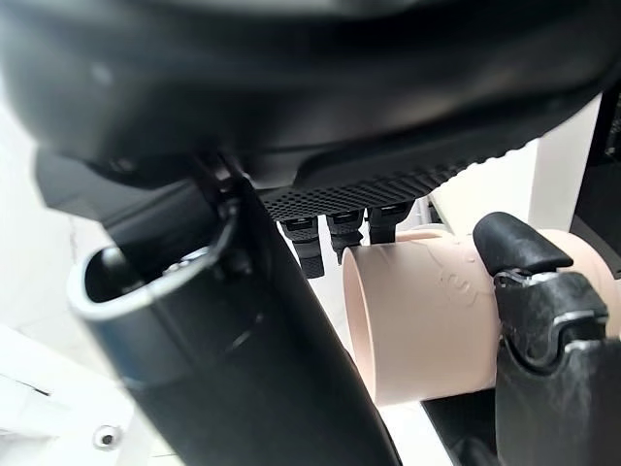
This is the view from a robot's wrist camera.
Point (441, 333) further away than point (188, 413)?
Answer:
Yep.
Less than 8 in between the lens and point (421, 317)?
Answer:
Yep.
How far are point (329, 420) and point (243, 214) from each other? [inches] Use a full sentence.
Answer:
The distance separating point (329, 420) and point (243, 214) is roughly 2.1 in.
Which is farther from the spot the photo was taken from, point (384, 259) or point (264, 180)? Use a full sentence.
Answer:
Comparing point (384, 259) with point (264, 180), the object at greater depth is point (384, 259).
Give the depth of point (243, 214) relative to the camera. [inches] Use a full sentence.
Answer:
The range from the camera to point (243, 214) is 2.5 in.
